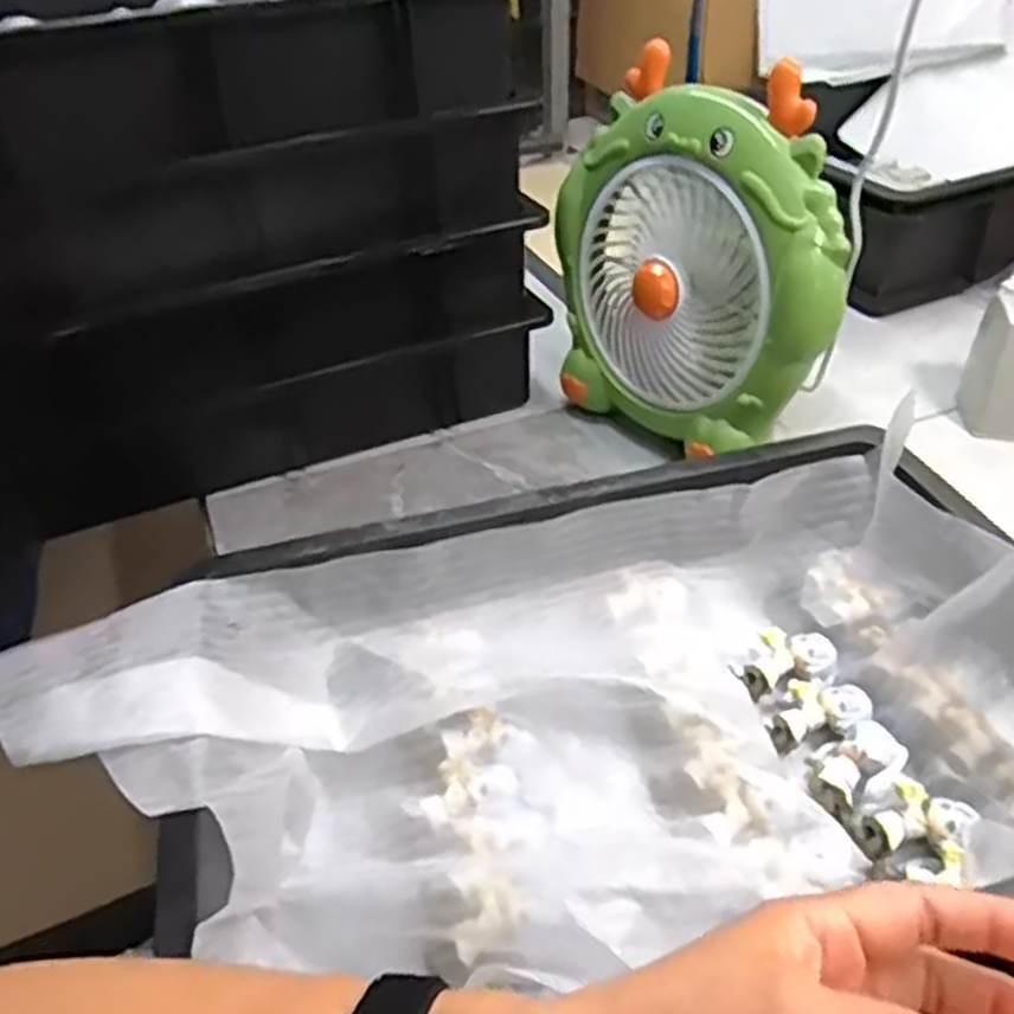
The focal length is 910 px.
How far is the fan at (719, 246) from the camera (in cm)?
66.0
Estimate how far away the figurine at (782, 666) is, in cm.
52.4
